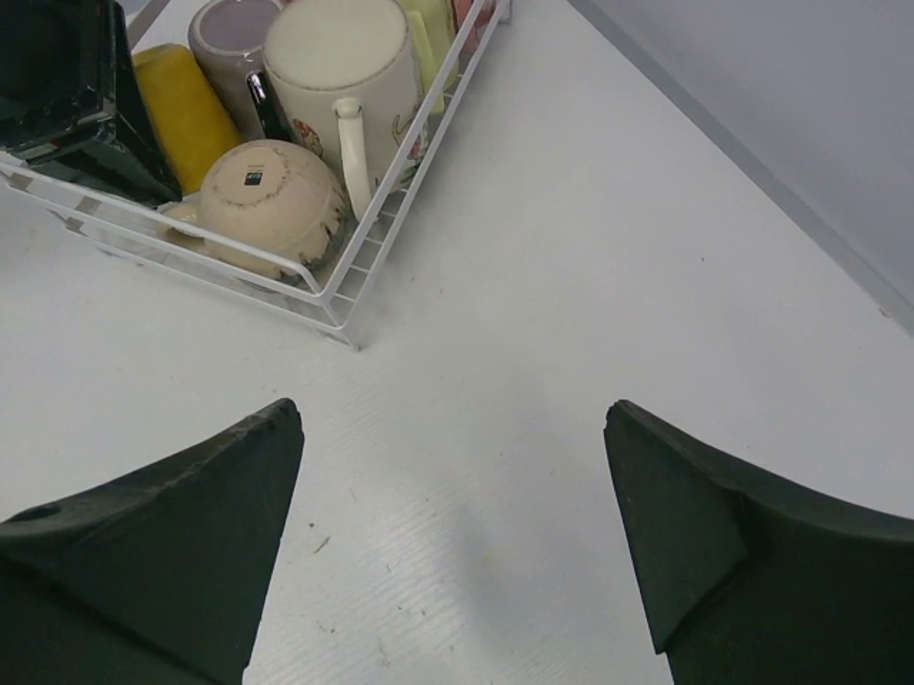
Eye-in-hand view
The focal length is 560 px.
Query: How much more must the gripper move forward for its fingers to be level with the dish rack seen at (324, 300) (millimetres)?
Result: Roughly 171mm ahead of the tips.
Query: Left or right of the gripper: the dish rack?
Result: I'm going with left.
